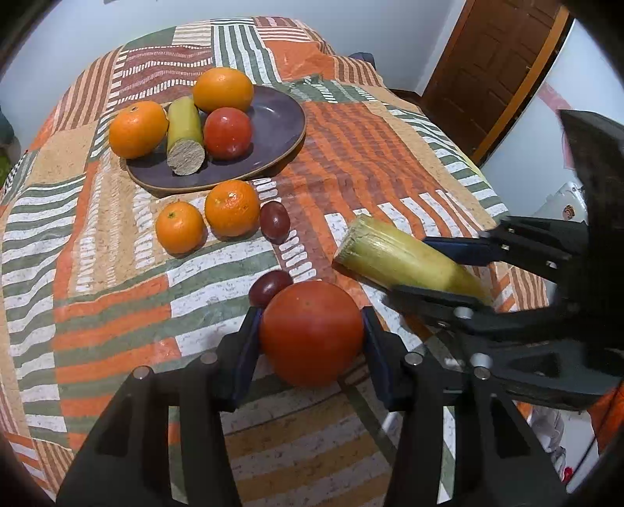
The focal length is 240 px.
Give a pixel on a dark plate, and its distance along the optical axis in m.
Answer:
(273, 129), 0.220 m

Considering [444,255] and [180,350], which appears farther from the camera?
[444,255]

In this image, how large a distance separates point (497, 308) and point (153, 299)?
0.896ft

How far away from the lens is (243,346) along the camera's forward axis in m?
0.08

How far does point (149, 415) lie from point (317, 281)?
8.9 cm

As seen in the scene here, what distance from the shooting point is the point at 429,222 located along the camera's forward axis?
0.18 meters

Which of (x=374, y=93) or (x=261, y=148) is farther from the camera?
(x=374, y=93)

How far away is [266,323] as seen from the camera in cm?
9.8

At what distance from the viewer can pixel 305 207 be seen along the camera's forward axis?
176 millimetres

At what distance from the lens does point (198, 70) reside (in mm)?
291

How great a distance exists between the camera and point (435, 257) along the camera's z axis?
0.13m

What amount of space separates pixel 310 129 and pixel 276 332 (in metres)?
0.21

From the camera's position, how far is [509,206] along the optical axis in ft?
2.89

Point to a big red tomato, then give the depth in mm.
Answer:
(311, 332), 89 mm

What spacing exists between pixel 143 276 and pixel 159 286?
0.057 ft

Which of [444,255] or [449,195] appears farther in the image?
[449,195]

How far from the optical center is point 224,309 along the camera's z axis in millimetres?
131

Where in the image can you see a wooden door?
(495, 66)

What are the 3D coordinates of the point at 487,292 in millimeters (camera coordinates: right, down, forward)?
(117, 27, 128)

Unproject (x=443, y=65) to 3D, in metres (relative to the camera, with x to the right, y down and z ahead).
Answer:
(1.121, -1.593, 1.342)

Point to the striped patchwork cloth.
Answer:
[382, 156]
